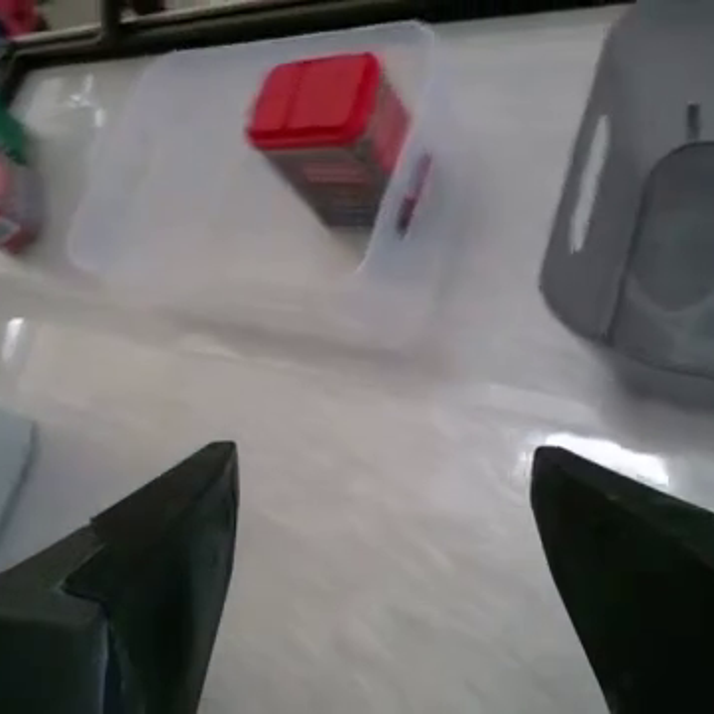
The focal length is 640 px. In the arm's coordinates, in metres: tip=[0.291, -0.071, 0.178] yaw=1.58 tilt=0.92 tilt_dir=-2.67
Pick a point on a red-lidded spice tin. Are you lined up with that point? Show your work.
Red-lidded spice tin: pixel (330, 119)
Spot straight below the gripper: (588, 576)
Gap right in the picture ~ -0.060 m
Gap up in the picture ~ 0.185 m
Picture right, in the arm's axes = (cos(yaw), sin(yaw)) = (cos(1.58), sin(1.58)) = (-0.009, 1.000)
Picture up, in the arm's axes = (-sin(yaw), cos(yaw)) = (-1.000, -0.009)
Move = gap right * picture right + gap up * picture up = -0.060 * (-0.009, 1.000) + 0.185 * (-1.000, -0.009) = (-0.184, -0.062) m
New position = tip + move = (0.291, -0.071) + (-0.184, -0.062) = (0.107, -0.133) m
Length of the move = sqrt((-0.184)**2 + (-0.062)**2) = 0.194 m
Lined up (within 0.02 m)? 0.194 >= 0.02, so no
